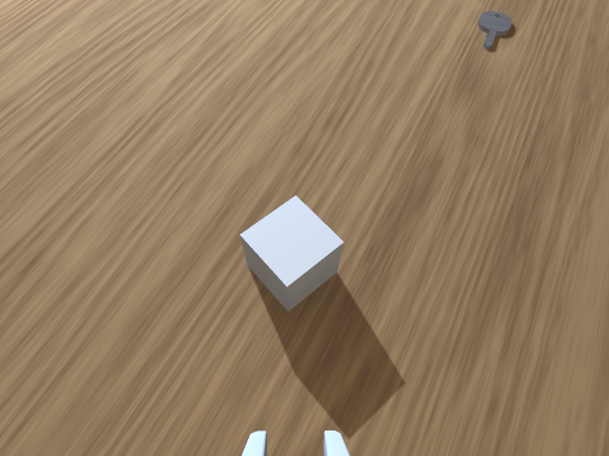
how much do we shift the wrist sideways to center the fingers on the key 165 millimeters to the right.
How far must I translate sideways so my jaws align with the point at 54,406? 118 millimeters to the left.
Camera view: the point at 595,142 left or right of the gripper? Right.
sideways and vertical correction to aim the gripper at the cube? 1 millimeter to the left, then 29 millimeters up.
how far forward must the claw go to be level with the key 271 millimeters.
What's the approach distance from the fingertips to the cube? 92 millimeters.
